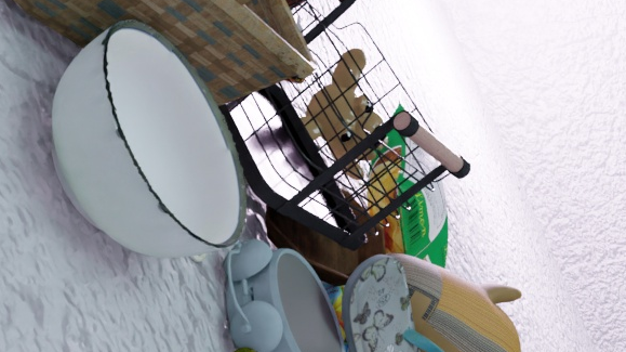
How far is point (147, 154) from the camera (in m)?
0.590
